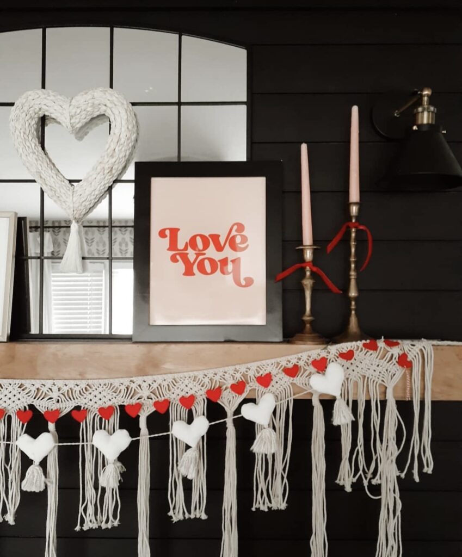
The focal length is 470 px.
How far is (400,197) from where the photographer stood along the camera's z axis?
1.33 metres

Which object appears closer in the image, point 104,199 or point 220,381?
point 220,381

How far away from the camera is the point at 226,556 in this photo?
3.85ft

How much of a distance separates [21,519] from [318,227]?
1.19 metres

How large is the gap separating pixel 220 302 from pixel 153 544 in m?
0.73

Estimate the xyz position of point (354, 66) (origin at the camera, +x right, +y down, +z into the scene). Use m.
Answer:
(0.35, -0.61, 1.34)

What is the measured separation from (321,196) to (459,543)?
3.47 feet

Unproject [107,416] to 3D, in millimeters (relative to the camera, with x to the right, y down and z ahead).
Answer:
(-294, 329, 1111)

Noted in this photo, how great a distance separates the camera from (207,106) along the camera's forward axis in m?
1.36

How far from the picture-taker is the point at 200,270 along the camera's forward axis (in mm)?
1214

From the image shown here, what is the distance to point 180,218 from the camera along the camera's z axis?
4.03ft

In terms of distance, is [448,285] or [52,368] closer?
[52,368]

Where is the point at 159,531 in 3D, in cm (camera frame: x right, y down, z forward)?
(-20, 72, 133)

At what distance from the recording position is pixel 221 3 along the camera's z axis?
1.33 m

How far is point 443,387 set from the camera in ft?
3.64

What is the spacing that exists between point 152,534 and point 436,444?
844mm

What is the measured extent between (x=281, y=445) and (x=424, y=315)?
545 millimetres

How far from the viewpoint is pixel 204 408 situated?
114cm

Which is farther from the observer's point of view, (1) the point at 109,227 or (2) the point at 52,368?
(1) the point at 109,227

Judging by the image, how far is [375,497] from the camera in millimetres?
1140

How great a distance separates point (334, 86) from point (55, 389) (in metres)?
1.11
